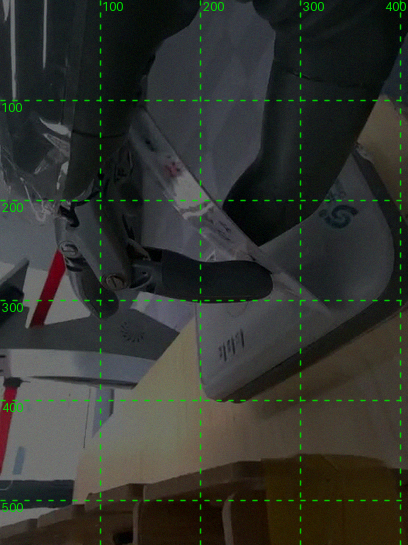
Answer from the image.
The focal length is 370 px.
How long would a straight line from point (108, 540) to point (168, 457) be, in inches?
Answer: 4.7
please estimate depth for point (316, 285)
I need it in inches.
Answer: 5.2
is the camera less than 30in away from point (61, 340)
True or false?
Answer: false
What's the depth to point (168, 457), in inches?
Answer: 11.0
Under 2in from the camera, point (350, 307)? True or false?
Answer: false
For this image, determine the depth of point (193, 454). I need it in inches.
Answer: 9.7
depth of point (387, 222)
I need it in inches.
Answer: 4.7
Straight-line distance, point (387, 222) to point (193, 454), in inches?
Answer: 7.8
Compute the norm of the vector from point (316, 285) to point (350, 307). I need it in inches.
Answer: 0.6
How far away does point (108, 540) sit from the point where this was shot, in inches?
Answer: 6.4
